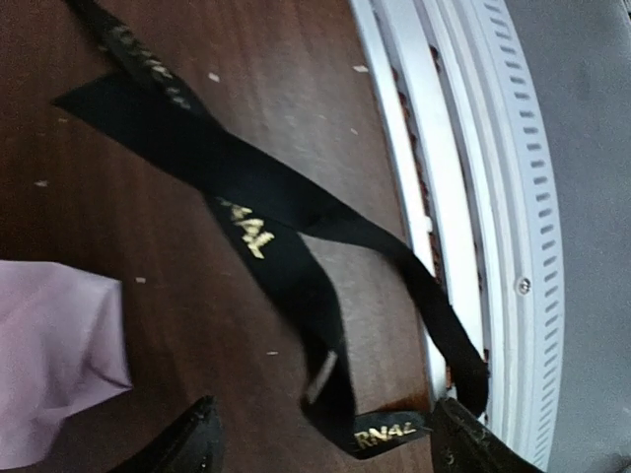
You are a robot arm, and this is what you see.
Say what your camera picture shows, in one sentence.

A black ribbon with gold lettering lies folded across a dark brown surface, with a pink cloth-like item on the left, a curved white slotted edge on the right and dark gripper tips at the bottom.

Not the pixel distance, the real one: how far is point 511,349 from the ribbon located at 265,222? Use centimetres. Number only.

17.3

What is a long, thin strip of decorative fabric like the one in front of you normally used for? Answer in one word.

Tying

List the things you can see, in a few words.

Black ribbon, pink cloth-like item, brown surface, white slotted edging, dark gripper tips

